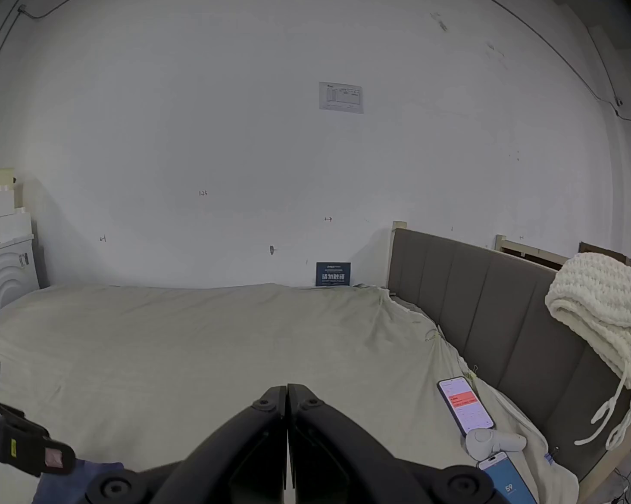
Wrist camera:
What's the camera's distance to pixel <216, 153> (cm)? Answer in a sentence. The camera is separated from pixel <216, 153> by 106.3cm.
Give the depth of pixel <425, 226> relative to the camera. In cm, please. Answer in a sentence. The range from the camera to pixel <425, 226> is 127.2cm.
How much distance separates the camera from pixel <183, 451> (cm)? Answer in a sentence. The depth at pixel <183, 451> is 27.0cm.
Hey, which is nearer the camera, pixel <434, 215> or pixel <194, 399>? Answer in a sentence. Between pixel <194, 399> and pixel <434, 215>, the nearer to the camera turns out to be pixel <194, 399>.
